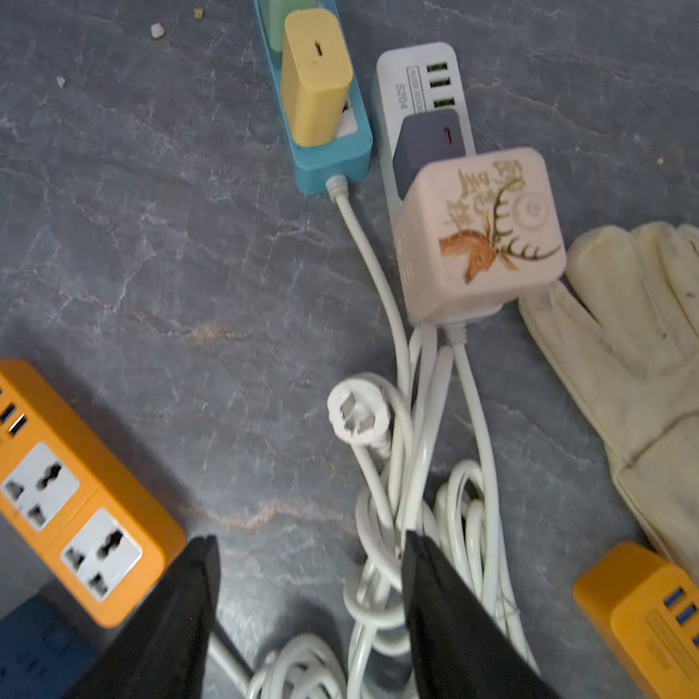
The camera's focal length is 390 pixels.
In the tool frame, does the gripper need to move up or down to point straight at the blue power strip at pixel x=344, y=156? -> up
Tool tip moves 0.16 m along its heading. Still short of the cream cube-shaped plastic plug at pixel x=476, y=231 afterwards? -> no
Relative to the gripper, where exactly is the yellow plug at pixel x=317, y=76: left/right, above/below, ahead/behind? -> 0.005 m right, then 0.111 m up, then 0.164 m forward
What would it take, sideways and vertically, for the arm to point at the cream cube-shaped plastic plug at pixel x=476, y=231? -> 0.071 m right, then 0.054 m up
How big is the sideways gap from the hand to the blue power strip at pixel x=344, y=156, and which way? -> 0.022 m right
